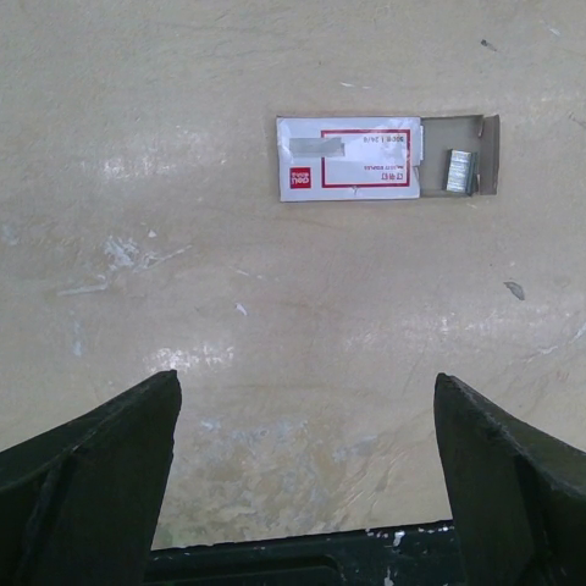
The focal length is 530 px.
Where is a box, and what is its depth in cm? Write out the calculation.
Position in the image: (371, 158)
Endpoints: (280, 159), (498, 157)
Size in the image = sqrt((498 - 280)^2 + (159 - 157)^2) = 218 px
Actual size: about 10.8 cm
Distance from the camera = focal length * actual size / size in the image = 530 * 10.8 / 218 = 26.3 cm
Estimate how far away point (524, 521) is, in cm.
8.1
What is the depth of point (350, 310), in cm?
28.1
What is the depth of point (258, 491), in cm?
30.4
